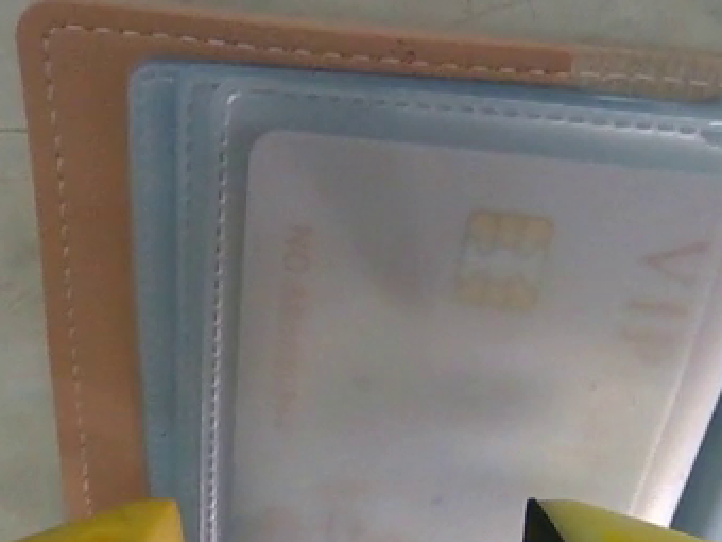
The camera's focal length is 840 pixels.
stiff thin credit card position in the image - (478, 353)
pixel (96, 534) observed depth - 0.082 m
